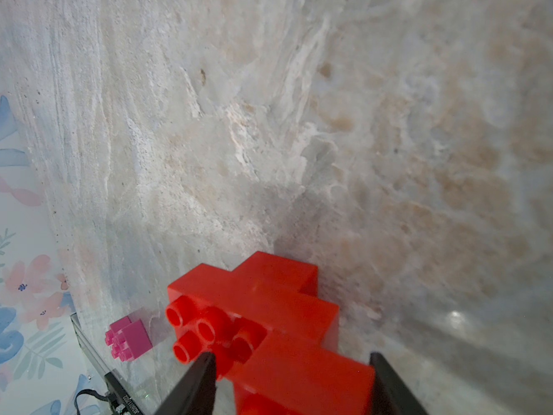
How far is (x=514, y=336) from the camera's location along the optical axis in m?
0.075

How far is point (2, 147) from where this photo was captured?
1.698 feet

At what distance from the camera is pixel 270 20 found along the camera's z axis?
0.342 ft

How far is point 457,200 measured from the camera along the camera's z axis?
0.077 meters

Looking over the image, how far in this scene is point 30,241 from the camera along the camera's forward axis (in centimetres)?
55.9

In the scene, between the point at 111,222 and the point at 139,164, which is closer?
the point at 139,164

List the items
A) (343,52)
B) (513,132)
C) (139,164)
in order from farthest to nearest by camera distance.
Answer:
(139,164) → (343,52) → (513,132)

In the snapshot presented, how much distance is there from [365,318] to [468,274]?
1.69 inches

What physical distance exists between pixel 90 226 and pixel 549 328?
0.394 meters

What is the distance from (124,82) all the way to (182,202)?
86mm

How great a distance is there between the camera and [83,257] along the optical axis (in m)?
0.405

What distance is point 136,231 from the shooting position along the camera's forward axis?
24.8 centimetres

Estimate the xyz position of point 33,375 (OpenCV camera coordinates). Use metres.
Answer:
(-0.481, 0.314, 0.594)

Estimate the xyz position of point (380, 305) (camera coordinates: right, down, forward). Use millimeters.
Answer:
(39, 34, 102)

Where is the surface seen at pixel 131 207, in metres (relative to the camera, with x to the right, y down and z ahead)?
(-0.118, 0.000, 0.241)

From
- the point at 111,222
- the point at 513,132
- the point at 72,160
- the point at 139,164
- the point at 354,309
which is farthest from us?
the point at 72,160

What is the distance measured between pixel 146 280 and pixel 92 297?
0.242 meters

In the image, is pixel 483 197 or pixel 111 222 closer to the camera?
pixel 483 197

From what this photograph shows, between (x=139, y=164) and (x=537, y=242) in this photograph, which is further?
(x=139, y=164)

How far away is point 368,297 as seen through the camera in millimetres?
105

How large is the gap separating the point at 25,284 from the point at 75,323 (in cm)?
11.5

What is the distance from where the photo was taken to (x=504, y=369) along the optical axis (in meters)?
0.079

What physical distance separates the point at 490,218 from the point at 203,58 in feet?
0.427
